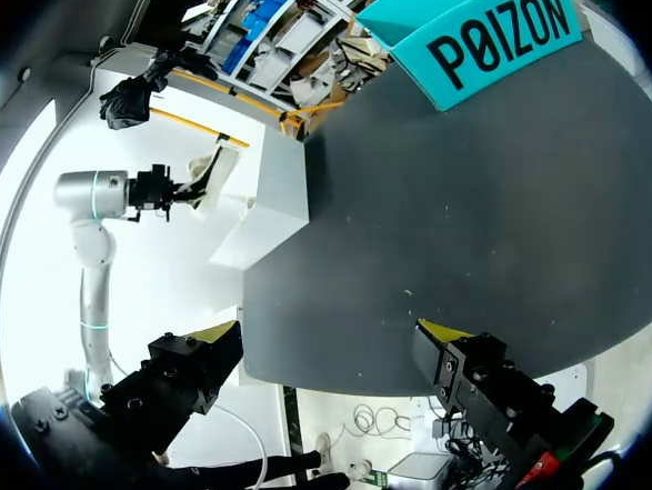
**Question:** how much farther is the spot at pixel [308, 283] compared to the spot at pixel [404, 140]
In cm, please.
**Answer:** Roughly 12.2 centimetres

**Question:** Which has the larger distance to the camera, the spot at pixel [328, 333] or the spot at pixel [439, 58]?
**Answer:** The spot at pixel [328, 333]

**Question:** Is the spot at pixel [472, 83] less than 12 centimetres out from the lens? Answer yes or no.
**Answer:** No

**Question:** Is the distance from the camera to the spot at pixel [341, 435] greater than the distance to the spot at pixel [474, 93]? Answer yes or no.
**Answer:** Yes

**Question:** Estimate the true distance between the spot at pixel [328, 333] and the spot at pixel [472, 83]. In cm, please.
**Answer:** Roughly 51.4 centimetres

